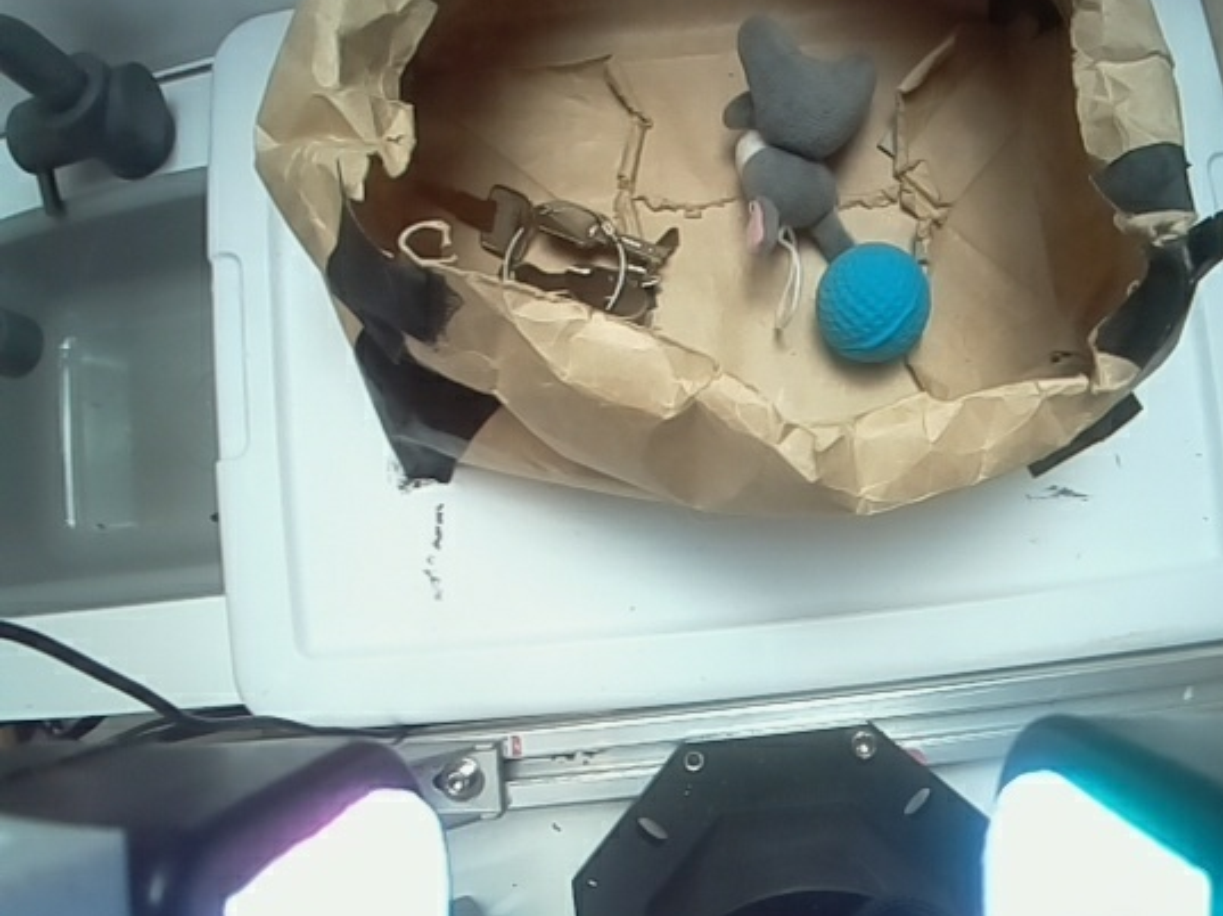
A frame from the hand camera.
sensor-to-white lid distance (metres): 0.288
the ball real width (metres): 0.040
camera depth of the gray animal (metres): 0.257
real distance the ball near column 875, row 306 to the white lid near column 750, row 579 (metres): 0.109
